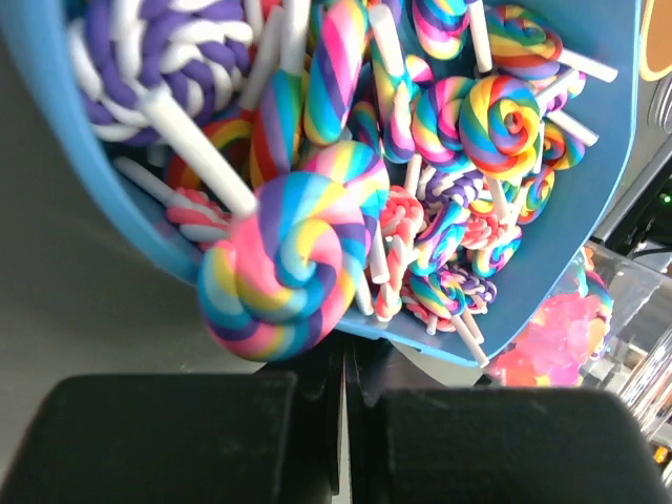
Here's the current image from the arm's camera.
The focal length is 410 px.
what is distance of point <217, 256> to the camera approximately 5.1 centimetres
How far does the camera sit from point <570, 339>? approximately 17.4 centimetres
Please report the distance between the lens and point <422, 315>. approximately 14.1 centimetres
Report the point-to-point distance between point <548, 348> and point <422, 315>. approximately 7.4 centimetres
Find the depth of point <548, 348>. approximately 17.7 centimetres
Farther one, point <408, 211> or point <42, 172>? point <408, 211>
